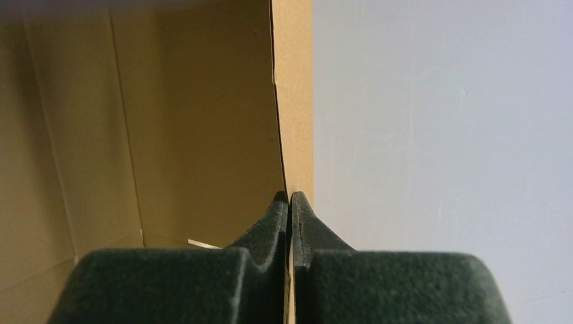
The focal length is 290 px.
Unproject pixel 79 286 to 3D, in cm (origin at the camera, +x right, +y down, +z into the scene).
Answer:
(-2.4, 1.3, 3.2)

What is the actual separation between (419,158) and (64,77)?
0.440m

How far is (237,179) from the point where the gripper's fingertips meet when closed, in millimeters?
68

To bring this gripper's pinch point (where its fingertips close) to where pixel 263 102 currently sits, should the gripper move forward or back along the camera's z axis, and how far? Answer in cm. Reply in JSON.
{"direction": "forward", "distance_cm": 3.7}

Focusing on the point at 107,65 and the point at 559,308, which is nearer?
the point at 107,65

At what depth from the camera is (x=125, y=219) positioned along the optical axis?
250 mm

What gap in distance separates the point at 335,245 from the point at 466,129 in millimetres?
430

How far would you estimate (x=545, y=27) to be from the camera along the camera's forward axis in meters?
0.381

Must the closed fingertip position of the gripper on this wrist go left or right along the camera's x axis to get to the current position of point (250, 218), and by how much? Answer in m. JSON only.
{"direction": "left", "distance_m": 0.028}

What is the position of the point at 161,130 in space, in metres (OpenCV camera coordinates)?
(-0.102, -0.028, 0.228)

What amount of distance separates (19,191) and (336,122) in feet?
1.354

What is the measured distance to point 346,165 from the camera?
50.2cm

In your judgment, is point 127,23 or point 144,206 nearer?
point 127,23

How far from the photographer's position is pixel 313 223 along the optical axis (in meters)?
0.099

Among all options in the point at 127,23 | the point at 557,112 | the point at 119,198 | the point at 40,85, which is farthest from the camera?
the point at 557,112

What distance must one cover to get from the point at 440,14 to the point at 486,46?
0.080m

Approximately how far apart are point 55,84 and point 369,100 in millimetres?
403

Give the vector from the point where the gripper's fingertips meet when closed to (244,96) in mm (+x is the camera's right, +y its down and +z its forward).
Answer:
(-29, -61, 41)

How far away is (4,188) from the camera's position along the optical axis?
0.180 metres

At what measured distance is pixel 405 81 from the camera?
0.453m

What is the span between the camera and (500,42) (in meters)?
0.401

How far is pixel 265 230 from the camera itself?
92 millimetres

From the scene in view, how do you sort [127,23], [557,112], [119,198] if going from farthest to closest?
[557,112] → [119,198] → [127,23]

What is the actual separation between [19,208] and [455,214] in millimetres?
498

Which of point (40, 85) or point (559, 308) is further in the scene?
point (559, 308)

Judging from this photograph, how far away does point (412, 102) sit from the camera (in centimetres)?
45.1

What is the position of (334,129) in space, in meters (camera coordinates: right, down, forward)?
(0.072, -0.064, 0.504)
